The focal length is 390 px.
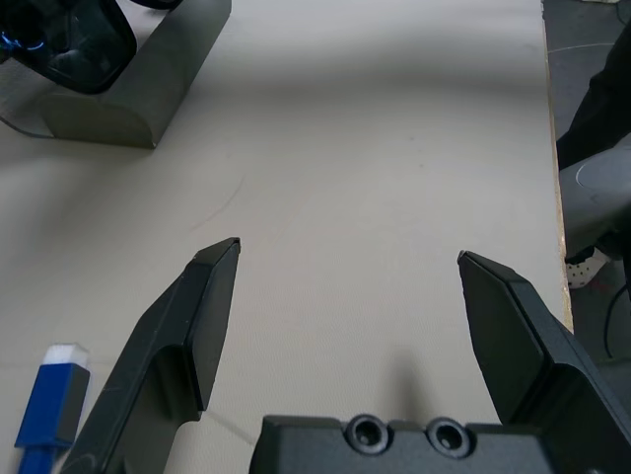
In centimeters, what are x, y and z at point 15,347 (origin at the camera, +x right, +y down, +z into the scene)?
(-10.9, 4.0, 14.0)

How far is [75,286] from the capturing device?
0.15 meters

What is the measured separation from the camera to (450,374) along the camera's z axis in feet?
0.45

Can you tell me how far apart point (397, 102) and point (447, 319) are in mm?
144

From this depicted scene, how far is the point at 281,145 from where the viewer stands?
210mm

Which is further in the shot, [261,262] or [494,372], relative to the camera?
[261,262]

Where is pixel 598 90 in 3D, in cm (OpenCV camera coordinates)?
(68.5, -35.7, 94.1)

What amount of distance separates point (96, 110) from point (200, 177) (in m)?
0.06

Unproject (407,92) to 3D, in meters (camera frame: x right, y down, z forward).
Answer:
(0.058, -0.091, 0.245)

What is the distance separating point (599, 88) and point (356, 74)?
3.223 feet

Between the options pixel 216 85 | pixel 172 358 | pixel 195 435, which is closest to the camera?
pixel 172 358

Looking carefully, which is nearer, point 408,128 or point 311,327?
point 311,327

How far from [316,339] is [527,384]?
0.08 meters

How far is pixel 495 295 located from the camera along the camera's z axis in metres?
0.10

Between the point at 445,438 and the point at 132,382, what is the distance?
0.05 metres

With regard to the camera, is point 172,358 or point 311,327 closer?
point 172,358

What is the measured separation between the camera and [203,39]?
0.24 meters

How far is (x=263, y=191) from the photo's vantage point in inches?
7.50

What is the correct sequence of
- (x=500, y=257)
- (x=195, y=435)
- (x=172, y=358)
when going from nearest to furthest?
1. (x=172, y=358)
2. (x=195, y=435)
3. (x=500, y=257)

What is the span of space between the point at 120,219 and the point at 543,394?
0.17 meters

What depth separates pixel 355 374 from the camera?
0.14 meters

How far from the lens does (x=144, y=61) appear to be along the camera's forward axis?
0.672ft

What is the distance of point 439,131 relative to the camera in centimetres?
22.4
